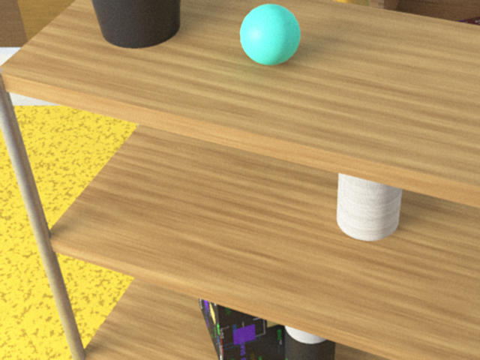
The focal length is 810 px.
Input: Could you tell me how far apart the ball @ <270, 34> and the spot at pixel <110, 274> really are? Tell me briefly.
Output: Roughly 64.0 centimeters in a straight line.
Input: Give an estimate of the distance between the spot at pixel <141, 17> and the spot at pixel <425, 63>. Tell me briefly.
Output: About 19.4 centimeters, straight-line.
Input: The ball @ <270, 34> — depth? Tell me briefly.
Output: Maybe 51.6 centimeters.
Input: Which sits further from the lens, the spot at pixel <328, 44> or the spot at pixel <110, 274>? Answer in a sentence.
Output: I think the spot at pixel <110, 274>.
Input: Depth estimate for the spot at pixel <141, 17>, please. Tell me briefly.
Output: About 55.0 centimeters.
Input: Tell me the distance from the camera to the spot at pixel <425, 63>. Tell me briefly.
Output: Around 53.7 centimeters.
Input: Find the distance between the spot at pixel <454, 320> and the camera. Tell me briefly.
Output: 57.8 centimeters, roughly.
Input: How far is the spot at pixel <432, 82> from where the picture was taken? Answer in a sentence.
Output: That's 52.0 centimeters.
